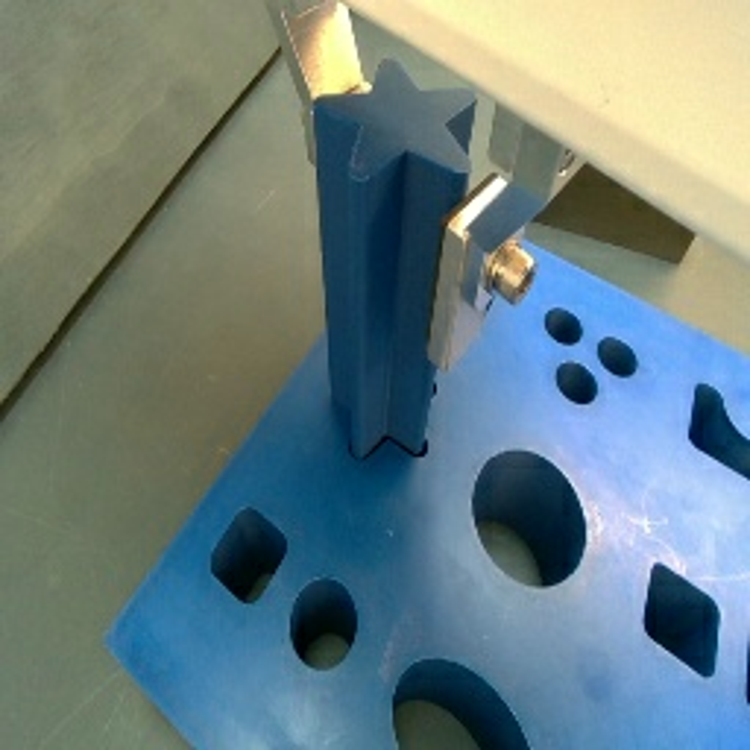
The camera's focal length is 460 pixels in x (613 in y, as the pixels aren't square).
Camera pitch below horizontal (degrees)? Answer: 51°.
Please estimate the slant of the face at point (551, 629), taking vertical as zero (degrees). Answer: 90°.
